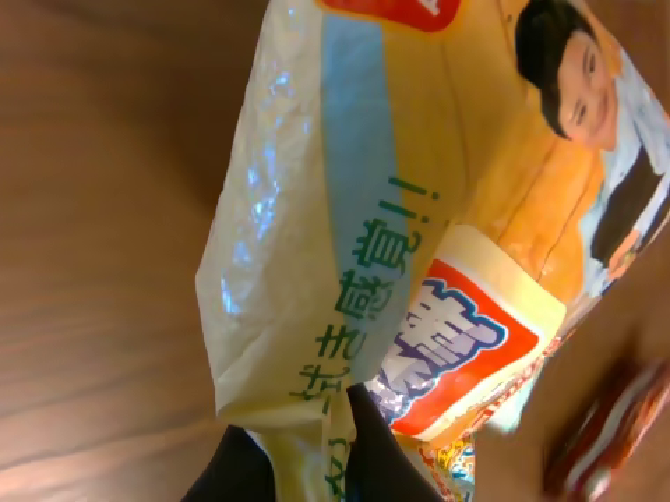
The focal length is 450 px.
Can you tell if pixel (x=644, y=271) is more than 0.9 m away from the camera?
no

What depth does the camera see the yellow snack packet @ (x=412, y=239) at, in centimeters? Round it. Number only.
7

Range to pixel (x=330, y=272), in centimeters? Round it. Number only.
7

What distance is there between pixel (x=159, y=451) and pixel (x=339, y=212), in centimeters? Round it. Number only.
25

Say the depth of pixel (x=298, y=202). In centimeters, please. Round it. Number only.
7

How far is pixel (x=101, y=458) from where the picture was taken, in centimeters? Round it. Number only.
24

